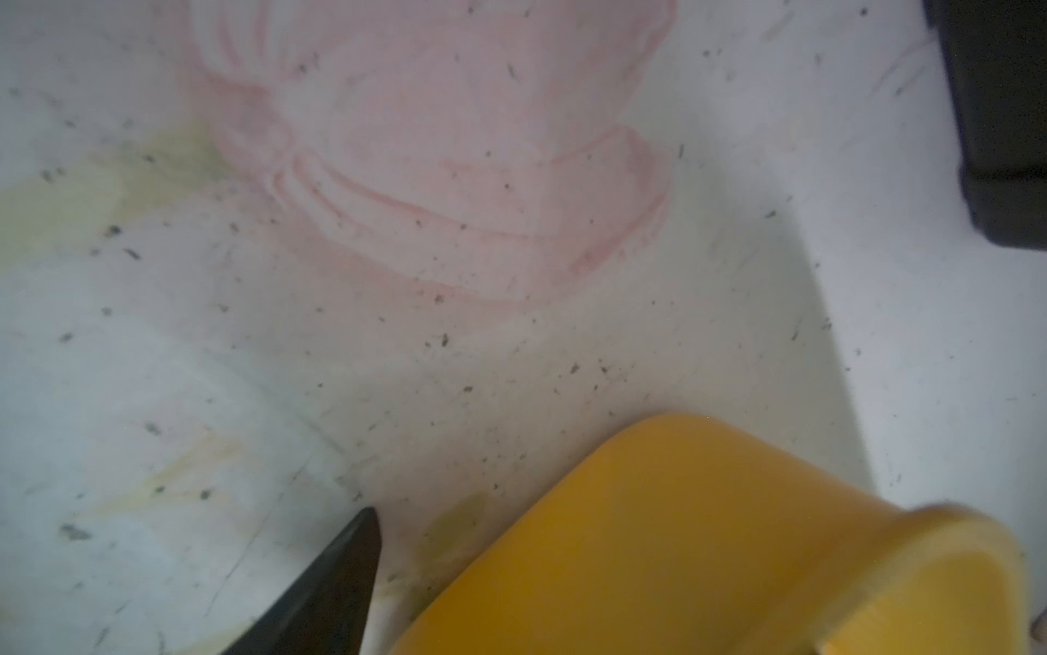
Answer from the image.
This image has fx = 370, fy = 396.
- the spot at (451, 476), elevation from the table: 0 millimeters
